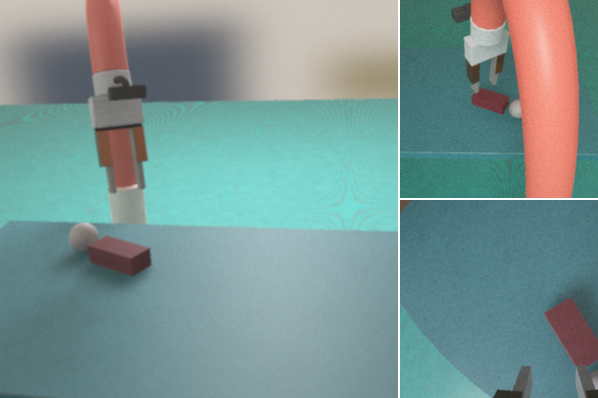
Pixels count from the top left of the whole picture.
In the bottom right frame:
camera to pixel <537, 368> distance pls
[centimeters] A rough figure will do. 28cm.
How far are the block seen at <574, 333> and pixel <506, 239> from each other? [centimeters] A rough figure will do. 24cm.
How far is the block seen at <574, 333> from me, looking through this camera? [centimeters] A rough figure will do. 24cm.
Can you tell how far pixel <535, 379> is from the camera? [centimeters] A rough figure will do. 28cm.
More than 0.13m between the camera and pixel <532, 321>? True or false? True.
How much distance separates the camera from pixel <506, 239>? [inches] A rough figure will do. 14in.
